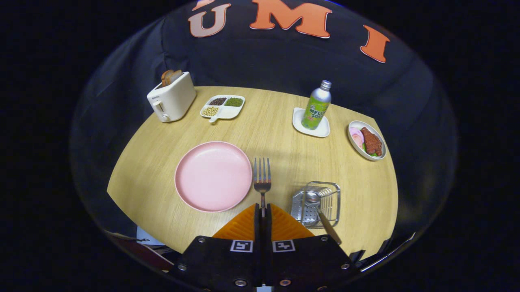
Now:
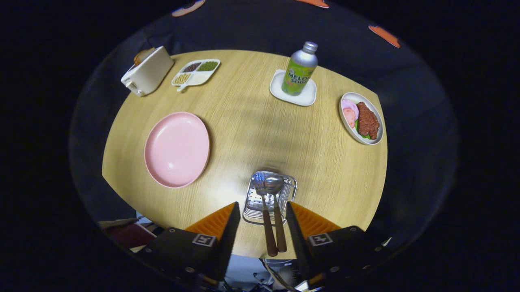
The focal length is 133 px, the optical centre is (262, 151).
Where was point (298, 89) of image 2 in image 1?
[316, 123]
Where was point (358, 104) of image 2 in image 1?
[362, 130]
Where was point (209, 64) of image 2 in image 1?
[235, 100]
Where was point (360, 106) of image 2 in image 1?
[363, 131]
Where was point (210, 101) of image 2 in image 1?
[243, 135]
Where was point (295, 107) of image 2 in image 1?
[316, 139]
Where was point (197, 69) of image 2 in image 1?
[224, 103]
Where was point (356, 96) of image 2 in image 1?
[358, 123]
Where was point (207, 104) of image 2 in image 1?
[240, 137]
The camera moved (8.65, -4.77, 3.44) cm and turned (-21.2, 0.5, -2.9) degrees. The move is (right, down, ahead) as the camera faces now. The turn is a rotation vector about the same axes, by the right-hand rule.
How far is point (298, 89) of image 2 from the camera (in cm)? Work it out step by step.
Same point in image 1: (316, 123)
Lens distortion: too large to triangulate
Estimated depth ≈ 29.7 cm
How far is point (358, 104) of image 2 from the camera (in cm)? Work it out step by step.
Same point in image 1: (362, 130)
Lens distortion: too large to triangulate
Estimated depth ≈ 32.1 cm
